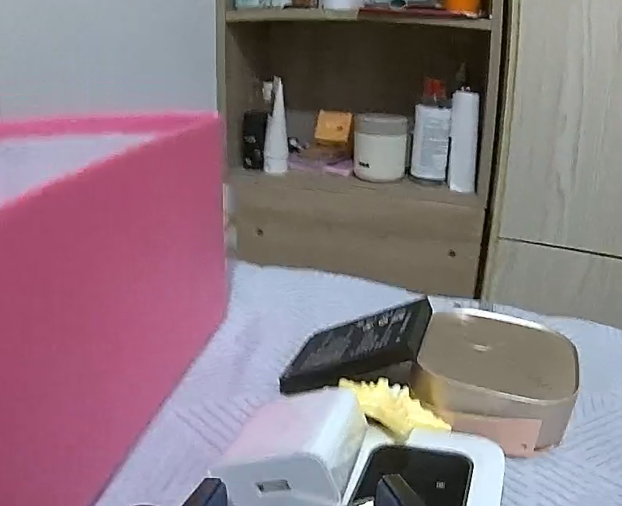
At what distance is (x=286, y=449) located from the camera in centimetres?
17.0

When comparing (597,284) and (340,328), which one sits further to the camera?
(597,284)

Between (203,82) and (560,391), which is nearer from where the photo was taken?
(560,391)

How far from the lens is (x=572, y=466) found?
203 millimetres

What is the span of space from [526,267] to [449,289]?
0.150 metres

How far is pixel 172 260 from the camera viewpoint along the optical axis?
0.764 feet

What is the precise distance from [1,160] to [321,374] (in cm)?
23.4

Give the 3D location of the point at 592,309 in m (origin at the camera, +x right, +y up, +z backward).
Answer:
(0.505, -0.085, -0.951)

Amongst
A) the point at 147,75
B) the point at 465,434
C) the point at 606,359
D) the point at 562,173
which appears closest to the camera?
the point at 465,434

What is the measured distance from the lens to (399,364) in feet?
0.748

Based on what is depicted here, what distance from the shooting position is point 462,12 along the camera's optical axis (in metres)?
0.963

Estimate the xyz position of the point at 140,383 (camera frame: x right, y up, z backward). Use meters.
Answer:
(-0.066, -0.049, -0.212)

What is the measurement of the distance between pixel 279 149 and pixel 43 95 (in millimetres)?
799

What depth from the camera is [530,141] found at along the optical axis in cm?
89.1

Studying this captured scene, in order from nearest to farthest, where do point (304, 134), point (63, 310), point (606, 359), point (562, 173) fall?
point (63, 310) < point (606, 359) < point (562, 173) < point (304, 134)

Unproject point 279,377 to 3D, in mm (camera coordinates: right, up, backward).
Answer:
(-14, -54, -250)

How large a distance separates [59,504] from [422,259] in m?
0.916

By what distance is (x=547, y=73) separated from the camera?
849 mm

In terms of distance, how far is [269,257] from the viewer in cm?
110.0

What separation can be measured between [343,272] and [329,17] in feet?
1.526

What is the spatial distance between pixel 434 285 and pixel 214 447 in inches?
33.97

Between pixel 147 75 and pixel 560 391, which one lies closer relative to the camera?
pixel 560 391

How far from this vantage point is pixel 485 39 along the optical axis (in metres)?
0.965
